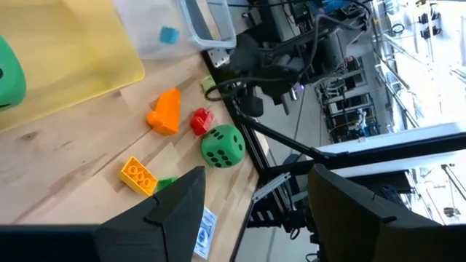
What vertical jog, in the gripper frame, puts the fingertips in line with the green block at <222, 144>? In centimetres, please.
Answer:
14.7 down
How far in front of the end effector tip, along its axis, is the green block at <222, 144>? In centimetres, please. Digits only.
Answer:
38.8
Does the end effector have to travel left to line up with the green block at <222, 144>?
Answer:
yes
